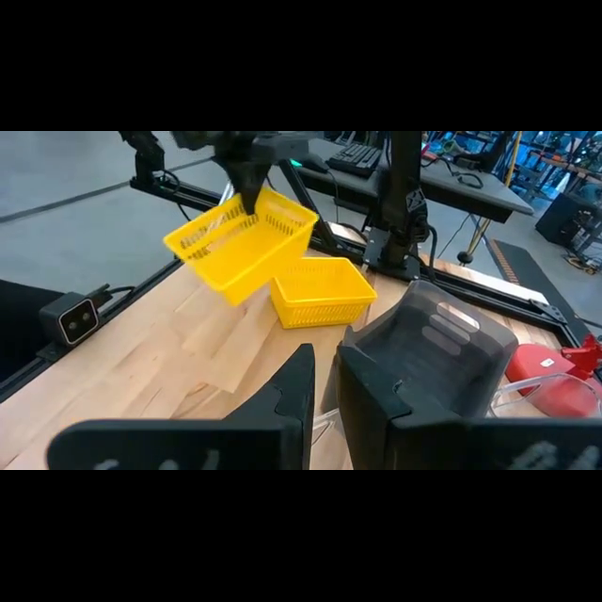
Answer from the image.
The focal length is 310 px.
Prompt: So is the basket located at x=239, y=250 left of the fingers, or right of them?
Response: It's left for the basket located at x=239, y=250.

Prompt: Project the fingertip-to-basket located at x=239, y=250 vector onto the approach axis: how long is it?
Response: It's 305 mm.

